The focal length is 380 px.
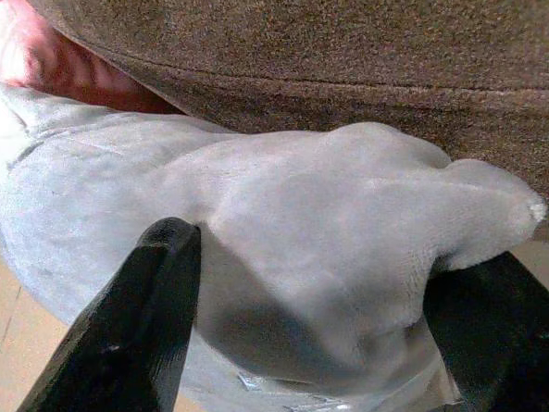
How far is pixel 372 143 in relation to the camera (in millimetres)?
92

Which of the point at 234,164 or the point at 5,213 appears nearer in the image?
the point at 234,164

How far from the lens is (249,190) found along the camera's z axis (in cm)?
9.8

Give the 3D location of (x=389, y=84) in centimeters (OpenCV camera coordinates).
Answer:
(3.1, -3.3, 10.0)

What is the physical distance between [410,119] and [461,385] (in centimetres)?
7.1

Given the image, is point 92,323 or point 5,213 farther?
point 5,213

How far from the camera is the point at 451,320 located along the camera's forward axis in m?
0.077

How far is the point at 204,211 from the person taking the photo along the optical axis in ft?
0.347

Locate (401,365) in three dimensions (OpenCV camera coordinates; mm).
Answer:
(33, 42, 98)

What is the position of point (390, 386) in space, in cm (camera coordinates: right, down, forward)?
(3.2, 5.0, 10.3)

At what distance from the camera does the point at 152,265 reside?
0.075 metres

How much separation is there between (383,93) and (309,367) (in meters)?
0.076

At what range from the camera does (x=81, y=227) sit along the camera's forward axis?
0.131 m

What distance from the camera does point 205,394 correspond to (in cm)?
13.9

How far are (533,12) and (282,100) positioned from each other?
0.235 ft

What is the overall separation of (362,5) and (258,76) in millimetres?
41

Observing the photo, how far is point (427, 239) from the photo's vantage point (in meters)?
0.071

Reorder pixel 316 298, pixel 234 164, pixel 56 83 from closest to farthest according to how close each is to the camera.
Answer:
pixel 316 298, pixel 234 164, pixel 56 83

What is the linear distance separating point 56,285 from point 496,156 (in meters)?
0.166

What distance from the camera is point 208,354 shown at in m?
0.104

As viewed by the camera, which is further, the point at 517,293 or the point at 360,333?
the point at 360,333

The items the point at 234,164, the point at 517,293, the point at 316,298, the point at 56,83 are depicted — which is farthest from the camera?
the point at 56,83
